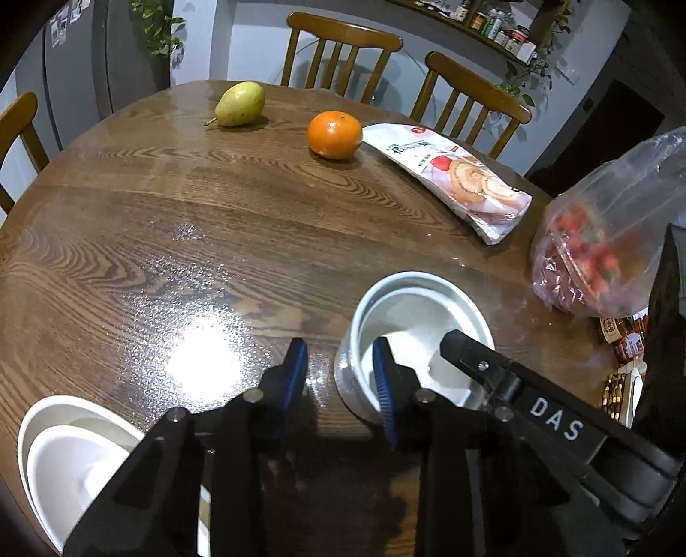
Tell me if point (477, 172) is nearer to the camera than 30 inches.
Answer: yes
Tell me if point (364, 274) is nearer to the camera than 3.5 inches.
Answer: no
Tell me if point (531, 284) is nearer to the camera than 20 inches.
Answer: yes
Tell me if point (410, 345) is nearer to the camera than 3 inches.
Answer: no
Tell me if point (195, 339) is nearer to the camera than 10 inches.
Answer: yes
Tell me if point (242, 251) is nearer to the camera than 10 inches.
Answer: yes
